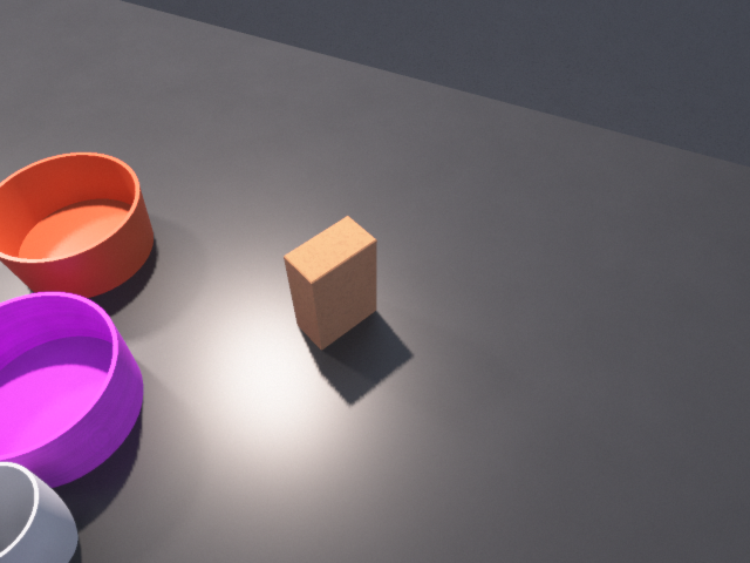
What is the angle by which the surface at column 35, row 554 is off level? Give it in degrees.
88 degrees
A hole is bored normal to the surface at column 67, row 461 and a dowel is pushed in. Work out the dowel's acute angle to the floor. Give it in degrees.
1 degree
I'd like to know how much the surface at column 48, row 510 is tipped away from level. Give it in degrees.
89 degrees
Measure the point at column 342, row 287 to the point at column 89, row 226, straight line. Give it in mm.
255 mm
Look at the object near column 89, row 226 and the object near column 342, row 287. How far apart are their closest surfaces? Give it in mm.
143 mm
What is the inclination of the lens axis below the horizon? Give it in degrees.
52 degrees
